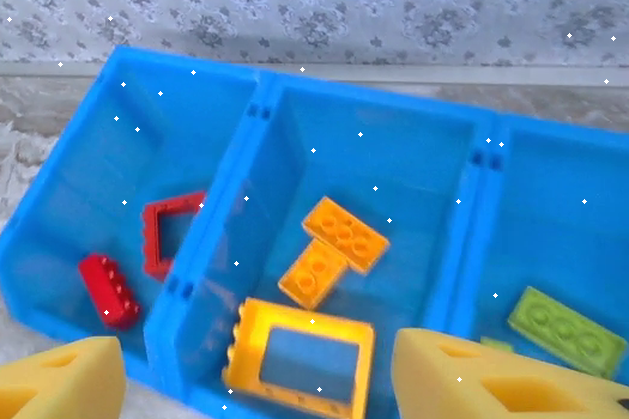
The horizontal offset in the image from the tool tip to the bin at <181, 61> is 6 centimetres left.
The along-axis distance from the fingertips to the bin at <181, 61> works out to 31 centimetres.
